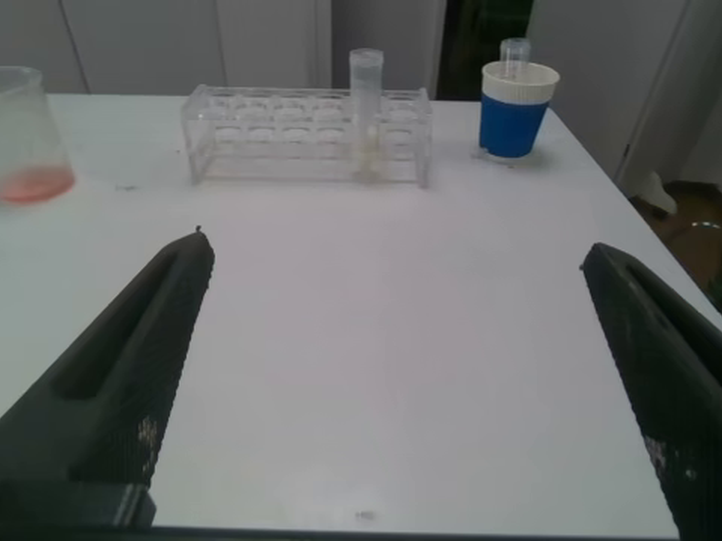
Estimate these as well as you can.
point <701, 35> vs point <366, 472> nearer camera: point <366, 472>
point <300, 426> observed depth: 279 mm
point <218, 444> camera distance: 270 mm
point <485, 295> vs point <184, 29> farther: point <184, 29>
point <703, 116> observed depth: 1736 mm
